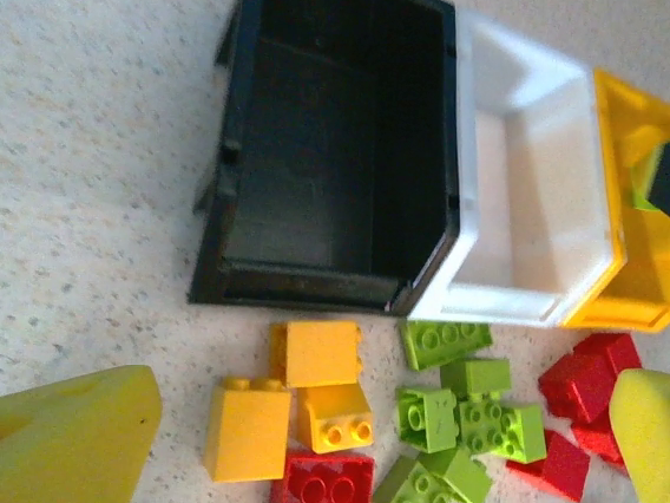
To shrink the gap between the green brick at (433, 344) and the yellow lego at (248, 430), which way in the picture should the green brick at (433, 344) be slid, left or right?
left

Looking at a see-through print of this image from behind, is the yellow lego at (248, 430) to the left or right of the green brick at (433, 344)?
right

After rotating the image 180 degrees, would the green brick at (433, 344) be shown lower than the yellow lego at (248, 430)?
yes

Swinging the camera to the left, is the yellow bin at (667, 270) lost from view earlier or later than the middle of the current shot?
earlier

